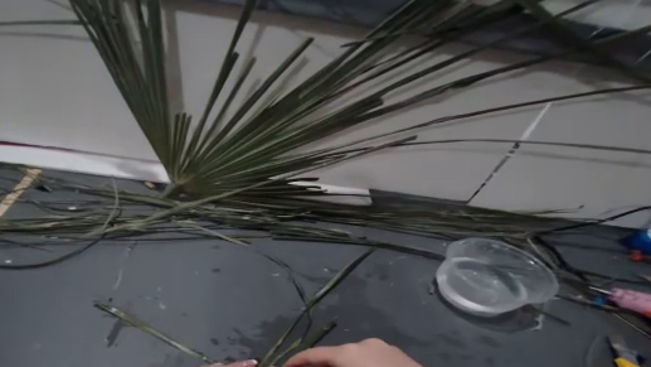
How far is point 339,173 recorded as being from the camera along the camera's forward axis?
641mm

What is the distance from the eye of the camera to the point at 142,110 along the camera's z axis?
462mm

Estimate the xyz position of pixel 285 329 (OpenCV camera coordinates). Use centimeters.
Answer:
(-3.3, 17.5, 34.8)

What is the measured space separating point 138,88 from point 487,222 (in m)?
0.501

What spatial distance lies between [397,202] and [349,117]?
0.632 ft

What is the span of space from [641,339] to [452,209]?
295mm

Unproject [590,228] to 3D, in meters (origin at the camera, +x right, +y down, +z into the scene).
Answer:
(0.391, 0.100, 0.704)

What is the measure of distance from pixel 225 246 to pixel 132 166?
22.6cm

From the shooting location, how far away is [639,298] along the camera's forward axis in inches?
20.60

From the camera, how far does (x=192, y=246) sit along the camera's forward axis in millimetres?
431

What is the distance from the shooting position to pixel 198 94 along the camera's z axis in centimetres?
54.0

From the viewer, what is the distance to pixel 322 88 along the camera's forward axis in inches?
19.56

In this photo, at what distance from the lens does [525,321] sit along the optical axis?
46.1cm

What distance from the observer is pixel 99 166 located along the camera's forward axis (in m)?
0.534

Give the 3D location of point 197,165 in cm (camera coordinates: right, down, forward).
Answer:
(-15.1, -3.0, 49.4)

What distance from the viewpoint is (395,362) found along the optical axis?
9.12 inches

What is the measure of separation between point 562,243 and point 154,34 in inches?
24.18

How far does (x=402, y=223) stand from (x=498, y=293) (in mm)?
167
